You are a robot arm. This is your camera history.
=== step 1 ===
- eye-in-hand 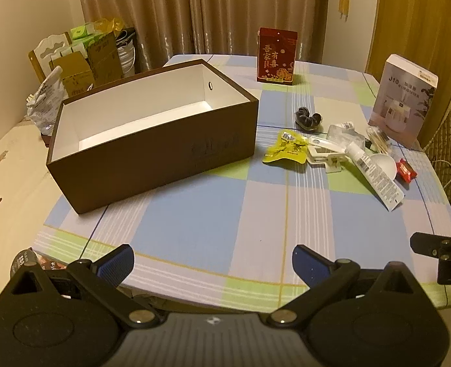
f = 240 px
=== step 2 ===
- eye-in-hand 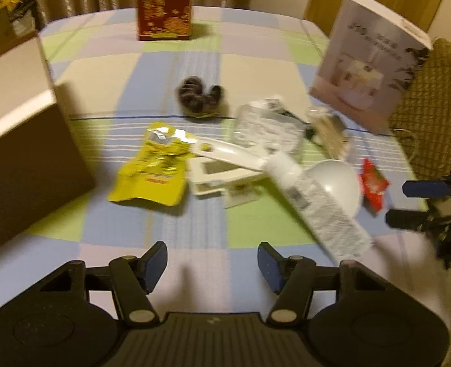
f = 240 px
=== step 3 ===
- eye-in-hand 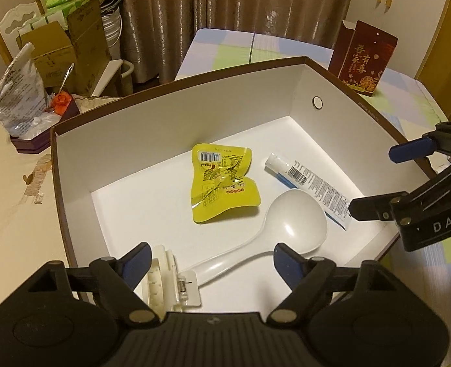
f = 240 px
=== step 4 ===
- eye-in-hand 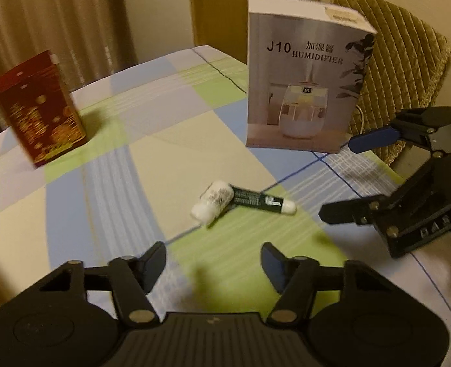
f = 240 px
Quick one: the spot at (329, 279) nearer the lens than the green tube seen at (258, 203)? yes
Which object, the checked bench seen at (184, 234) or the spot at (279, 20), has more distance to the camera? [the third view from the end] spot at (279, 20)
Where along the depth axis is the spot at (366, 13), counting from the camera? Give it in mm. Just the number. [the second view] 216
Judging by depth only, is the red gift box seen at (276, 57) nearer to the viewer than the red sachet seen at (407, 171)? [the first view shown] no
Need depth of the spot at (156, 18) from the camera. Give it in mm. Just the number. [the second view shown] 369
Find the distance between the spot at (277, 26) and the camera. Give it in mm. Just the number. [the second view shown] 520
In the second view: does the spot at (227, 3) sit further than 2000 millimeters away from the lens no
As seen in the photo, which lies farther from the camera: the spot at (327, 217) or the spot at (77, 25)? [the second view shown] spot at (77, 25)
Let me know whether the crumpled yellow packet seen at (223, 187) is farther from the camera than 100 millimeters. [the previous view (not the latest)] yes
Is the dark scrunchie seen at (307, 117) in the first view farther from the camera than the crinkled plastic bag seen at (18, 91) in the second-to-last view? no
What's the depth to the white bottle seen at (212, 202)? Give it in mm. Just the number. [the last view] 246
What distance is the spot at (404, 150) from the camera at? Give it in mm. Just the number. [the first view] 474
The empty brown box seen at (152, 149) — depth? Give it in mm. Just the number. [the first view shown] 349
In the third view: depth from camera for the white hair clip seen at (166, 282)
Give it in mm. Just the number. 208
